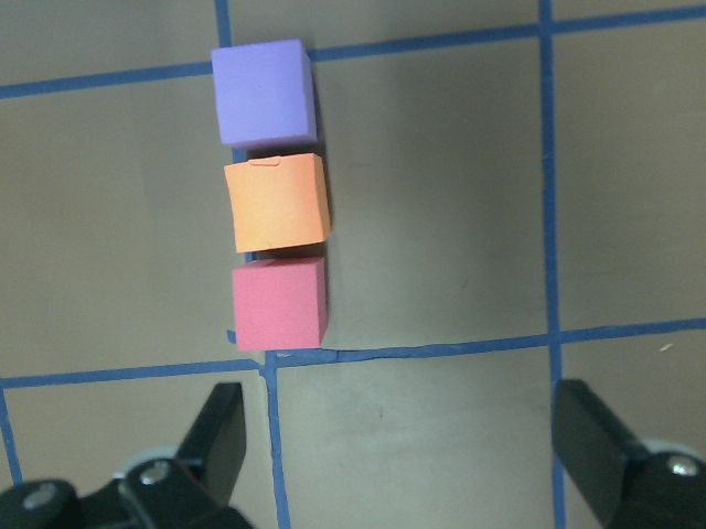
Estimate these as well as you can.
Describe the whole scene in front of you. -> Three cube-shaped blocks, purple, orange and pink, are lined up in a column on a beige surface. Strips of blue tape cross the surface to form a grid. Your dark gripper fingers are visible at the lower left and lower right, with nothing held between them.
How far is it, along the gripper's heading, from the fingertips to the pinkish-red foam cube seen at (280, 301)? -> 0.198 metres
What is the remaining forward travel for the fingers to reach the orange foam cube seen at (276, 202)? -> 0.200 metres
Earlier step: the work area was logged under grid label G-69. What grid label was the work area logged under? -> G-69
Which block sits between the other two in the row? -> The orange block is between the purple block and the pink block.
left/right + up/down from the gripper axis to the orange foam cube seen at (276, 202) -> 0.074 metres to the left, 0.039 metres up
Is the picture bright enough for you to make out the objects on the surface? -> Yes, the lighting is somewhat dim but the objects are easy to make out.
